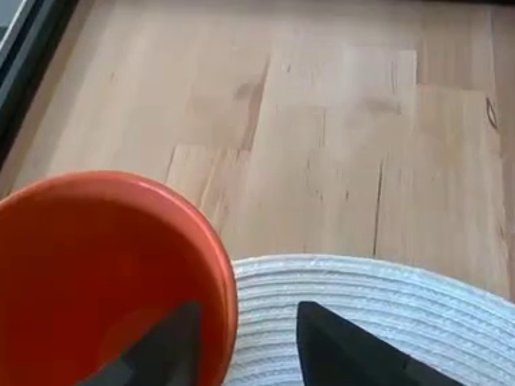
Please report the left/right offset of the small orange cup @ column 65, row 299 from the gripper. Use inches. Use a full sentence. Measured left/right from the fingertips, the small orange cup @ column 65, row 299 sits 2.3 in to the left.
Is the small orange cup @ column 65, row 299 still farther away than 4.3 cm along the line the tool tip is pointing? No
